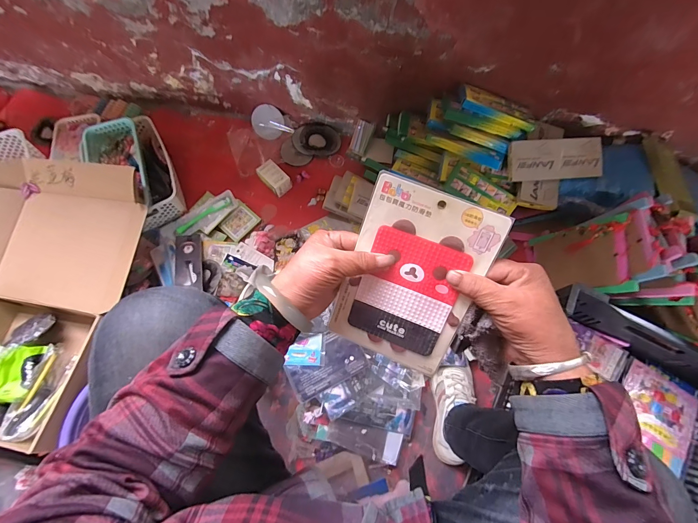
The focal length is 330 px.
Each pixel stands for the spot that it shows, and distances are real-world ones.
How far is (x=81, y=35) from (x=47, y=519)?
1.035 metres

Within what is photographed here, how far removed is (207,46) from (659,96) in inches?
39.74

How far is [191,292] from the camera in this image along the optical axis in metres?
0.378

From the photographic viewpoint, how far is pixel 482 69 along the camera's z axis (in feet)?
2.323

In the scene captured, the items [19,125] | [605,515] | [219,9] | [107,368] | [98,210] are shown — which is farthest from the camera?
[19,125]

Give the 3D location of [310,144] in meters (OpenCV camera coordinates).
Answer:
(-0.110, -0.331, 0.930)

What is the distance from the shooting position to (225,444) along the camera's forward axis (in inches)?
11.48

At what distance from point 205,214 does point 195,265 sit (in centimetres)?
15.5

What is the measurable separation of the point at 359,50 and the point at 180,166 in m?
0.572

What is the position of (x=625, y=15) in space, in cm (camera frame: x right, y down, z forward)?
(47.7, -42.3, 56.6)

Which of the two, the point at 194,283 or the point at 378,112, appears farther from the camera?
the point at 378,112

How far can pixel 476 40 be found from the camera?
2.123ft

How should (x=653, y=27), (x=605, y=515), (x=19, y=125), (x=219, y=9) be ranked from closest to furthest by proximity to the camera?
(x=605, y=515) → (x=653, y=27) → (x=219, y=9) → (x=19, y=125)

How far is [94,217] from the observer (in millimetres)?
788

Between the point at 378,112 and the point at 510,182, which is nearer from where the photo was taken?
the point at 510,182

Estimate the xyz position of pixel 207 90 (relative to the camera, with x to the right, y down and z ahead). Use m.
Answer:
(-0.390, -0.472, 0.905)

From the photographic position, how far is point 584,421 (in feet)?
0.802

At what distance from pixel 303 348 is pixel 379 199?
49.3 cm

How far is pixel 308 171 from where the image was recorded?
93.2 centimetres

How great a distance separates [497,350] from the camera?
1.048 feet

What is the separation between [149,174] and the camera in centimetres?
86.0

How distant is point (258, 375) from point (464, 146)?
689 mm

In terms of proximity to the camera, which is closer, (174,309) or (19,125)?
(174,309)
